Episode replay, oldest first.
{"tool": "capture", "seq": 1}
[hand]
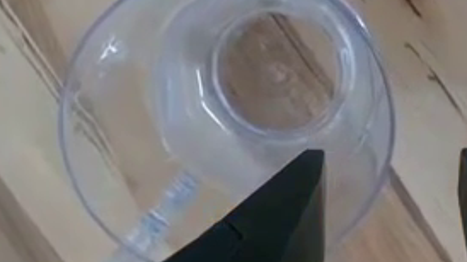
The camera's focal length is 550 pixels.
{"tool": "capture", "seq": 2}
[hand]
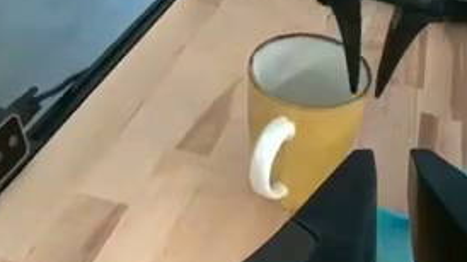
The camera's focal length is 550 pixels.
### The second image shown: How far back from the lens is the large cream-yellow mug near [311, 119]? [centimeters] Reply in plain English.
Close to 37.1 cm.

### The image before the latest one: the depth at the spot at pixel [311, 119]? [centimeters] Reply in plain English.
Its depth is about 20.2 cm.

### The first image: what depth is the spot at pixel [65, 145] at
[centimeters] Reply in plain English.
Roughly 23.0 cm from the viewpoint.

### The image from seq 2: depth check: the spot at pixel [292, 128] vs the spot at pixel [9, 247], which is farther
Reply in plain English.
The spot at pixel [9, 247], it's more distant.

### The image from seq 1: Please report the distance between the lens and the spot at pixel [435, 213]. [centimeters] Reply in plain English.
I'd estimate 20.2 cm.

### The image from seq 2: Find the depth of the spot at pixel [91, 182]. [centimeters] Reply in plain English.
It's about 48.7 cm away.

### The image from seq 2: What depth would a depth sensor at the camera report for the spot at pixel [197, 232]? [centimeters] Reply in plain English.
About 45.1 cm from the camera.

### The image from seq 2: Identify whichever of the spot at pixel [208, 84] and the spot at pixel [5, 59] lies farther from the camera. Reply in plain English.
That's the spot at pixel [5, 59].

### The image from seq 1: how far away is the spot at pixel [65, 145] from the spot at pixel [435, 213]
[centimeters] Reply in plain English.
14.3 cm

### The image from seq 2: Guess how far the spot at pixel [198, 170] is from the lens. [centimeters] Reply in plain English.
The camera is 49.8 cm from the spot at pixel [198, 170].

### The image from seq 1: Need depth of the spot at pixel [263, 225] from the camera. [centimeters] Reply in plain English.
It's roughly 7.4 cm from the lens.

